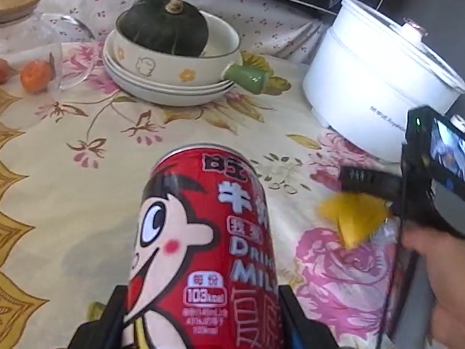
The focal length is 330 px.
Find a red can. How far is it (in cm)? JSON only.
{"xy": [202, 334], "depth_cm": 8.4}
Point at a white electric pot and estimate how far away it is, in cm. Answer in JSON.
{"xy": [374, 69], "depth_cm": 34.5}
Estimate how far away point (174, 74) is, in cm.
31.9
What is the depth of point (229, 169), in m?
0.121
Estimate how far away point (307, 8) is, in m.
0.486
